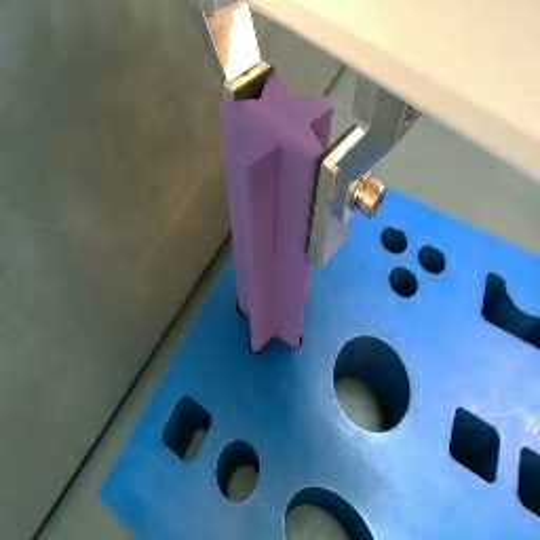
1. I want to know how far the spot at (70, 254) is from the camera. (in millimetres) Just the number.
213
2. I want to know how far the spot at (420, 180) is from the camera. (in millimetres) Just the number.
325
3. I want to know how far the spot at (245, 357) is from the camera. (in millimetres) Just the number.
195
4. I want to know how far the spot at (235, 298) is from the camera. (in millimetres) Just the number.
213
5. I want to know how far the spot at (254, 201) is from the camera. (in millimetres) Just the number.
124
6. I want to know how far the spot at (292, 416) is from the camera. (in millimetres) Just the number.
179
